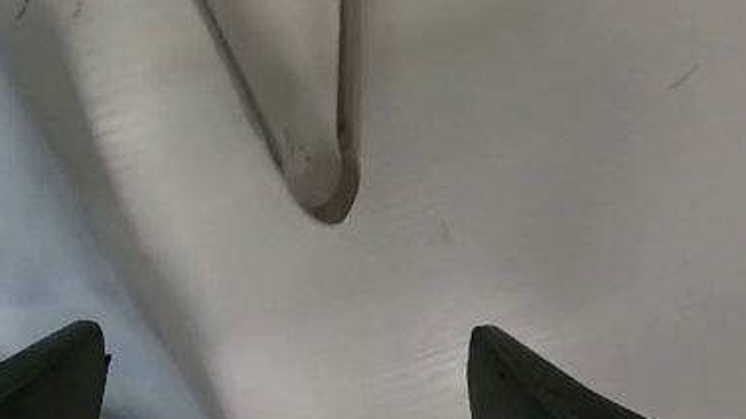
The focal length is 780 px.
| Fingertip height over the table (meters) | 0.094 |
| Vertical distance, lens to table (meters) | 0.235 |
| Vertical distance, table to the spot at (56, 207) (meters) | 0.031 |
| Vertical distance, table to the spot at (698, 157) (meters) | 0.000 |
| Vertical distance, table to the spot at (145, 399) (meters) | 0.019 |
